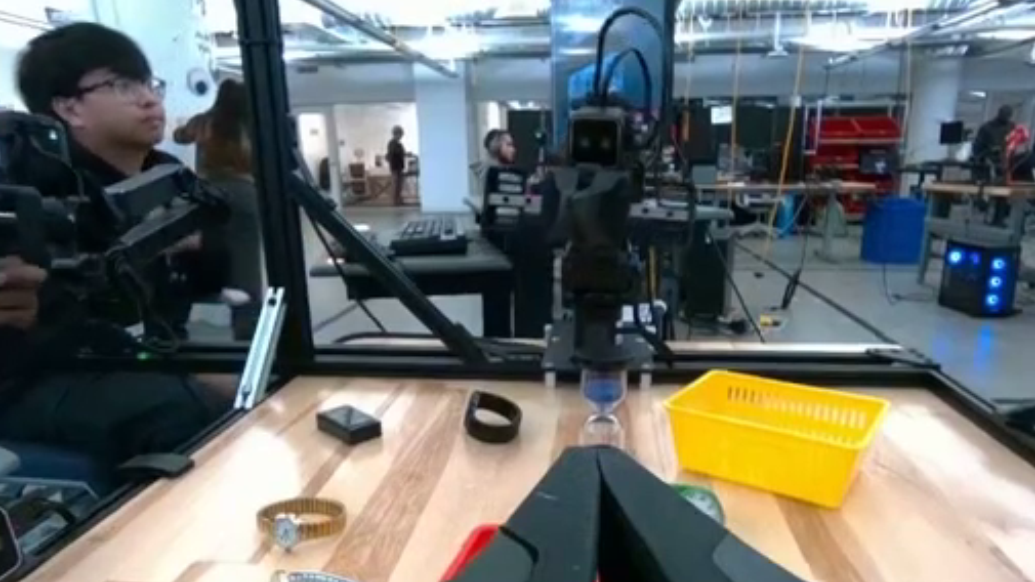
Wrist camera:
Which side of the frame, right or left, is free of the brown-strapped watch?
right
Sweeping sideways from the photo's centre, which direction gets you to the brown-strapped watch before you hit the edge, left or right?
left
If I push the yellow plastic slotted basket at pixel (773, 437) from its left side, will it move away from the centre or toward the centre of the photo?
away from the centre
